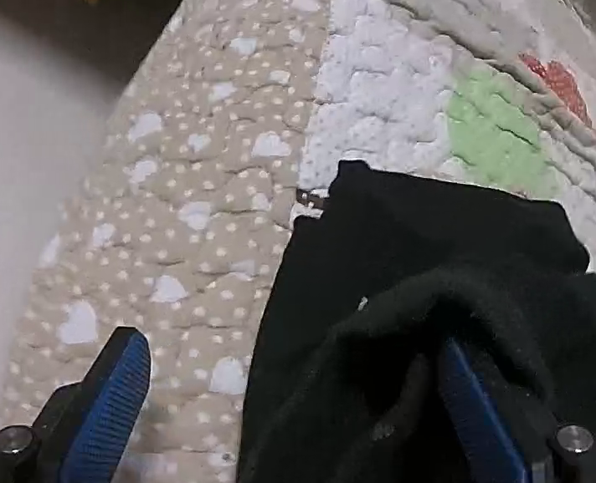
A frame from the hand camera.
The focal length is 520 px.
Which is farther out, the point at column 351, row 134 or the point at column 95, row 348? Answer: the point at column 351, row 134
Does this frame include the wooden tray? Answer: no
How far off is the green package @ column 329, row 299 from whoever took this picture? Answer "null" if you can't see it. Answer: null
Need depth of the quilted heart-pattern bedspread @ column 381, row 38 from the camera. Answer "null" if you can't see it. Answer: 24.2 centimeters
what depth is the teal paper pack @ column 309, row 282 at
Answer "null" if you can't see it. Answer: null
